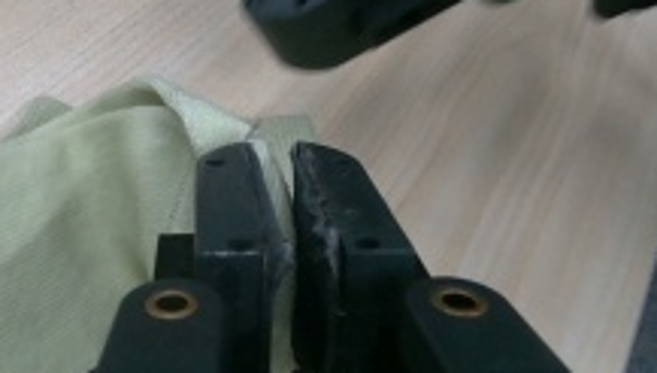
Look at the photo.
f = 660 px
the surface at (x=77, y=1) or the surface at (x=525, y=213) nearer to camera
the surface at (x=77, y=1)
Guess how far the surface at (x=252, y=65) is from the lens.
approx. 7 inches
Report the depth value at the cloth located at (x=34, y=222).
approx. 4 inches
